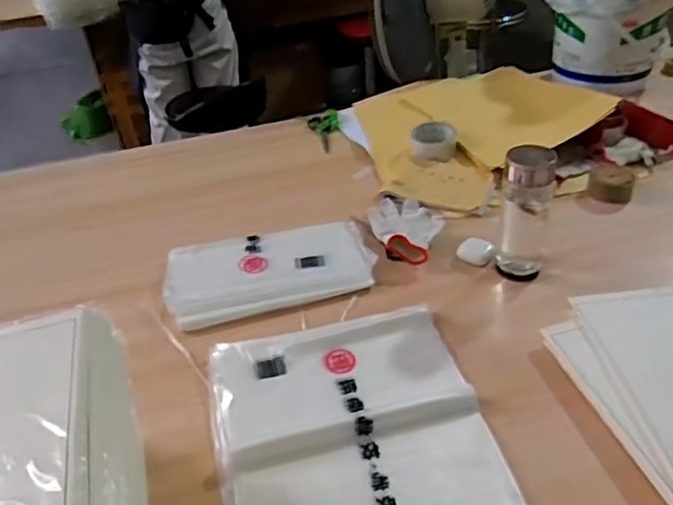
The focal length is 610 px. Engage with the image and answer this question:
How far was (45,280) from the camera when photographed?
1.075 meters

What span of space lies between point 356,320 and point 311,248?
17.2 centimetres

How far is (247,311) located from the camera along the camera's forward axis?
33.85 inches

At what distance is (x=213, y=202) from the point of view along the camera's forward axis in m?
1.253

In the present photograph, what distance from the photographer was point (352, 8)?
2606mm

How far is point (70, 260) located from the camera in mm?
1112

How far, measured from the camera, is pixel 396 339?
0.798 m

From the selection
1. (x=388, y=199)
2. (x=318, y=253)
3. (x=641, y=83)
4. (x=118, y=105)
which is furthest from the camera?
(x=118, y=105)

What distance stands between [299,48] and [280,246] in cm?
204.0

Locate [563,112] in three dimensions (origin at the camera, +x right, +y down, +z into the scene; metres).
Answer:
(0.430, -0.265, 1.160)

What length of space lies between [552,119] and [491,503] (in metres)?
0.794

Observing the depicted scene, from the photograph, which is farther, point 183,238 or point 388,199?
point 183,238

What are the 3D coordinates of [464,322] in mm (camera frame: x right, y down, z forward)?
(171, 94, 818)

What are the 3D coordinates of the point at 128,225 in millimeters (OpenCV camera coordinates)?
(-412, -54, 1186)

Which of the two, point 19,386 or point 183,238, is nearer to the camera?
point 19,386

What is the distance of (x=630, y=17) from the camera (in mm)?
1229

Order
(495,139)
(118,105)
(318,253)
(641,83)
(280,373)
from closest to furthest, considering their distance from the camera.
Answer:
(280,373), (318,253), (495,139), (641,83), (118,105)

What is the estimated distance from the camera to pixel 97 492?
41.0 cm

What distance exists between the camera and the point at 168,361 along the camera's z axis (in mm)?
802

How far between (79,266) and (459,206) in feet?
2.294

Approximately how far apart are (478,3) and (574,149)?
43.3cm

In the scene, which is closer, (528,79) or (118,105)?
(528,79)

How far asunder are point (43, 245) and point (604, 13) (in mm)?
1176
